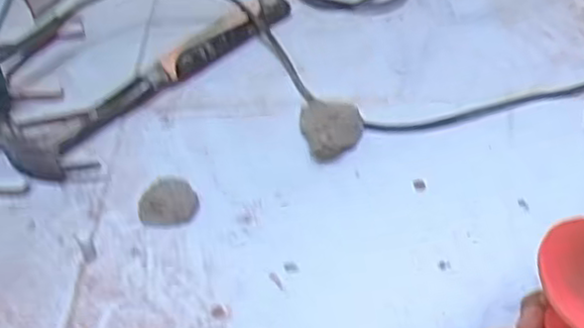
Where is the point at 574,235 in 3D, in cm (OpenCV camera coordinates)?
(14.2, 3.6, 34.8)

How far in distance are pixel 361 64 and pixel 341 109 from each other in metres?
0.085

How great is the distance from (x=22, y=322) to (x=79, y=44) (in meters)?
0.296

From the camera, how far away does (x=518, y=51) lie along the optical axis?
679 mm

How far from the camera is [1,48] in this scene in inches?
27.94

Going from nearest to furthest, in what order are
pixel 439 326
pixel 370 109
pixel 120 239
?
pixel 439 326, pixel 120 239, pixel 370 109

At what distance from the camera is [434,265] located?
52.6 cm

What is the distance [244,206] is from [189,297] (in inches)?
3.33

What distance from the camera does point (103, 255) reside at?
55.5 cm

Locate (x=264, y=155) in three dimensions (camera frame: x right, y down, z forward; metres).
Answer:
(-0.023, -0.008, 0.607)

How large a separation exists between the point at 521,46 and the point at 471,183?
19.0 centimetres

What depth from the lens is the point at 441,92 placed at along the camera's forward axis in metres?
0.634

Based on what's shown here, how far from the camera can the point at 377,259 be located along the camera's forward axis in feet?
1.748

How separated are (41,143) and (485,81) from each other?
395 millimetres

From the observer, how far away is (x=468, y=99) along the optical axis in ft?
2.053

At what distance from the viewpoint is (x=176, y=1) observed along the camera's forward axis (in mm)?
688

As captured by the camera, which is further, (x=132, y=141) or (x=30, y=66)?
(x=30, y=66)

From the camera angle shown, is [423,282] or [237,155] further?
[237,155]

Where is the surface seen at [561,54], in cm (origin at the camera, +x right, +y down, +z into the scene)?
(26.3, -10.7, 67.0)

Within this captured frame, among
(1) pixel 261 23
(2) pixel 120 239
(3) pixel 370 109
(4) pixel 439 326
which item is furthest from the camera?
(1) pixel 261 23

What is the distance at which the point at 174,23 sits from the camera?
2.328 ft

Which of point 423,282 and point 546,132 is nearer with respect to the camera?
point 423,282

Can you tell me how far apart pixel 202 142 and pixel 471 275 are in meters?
0.256
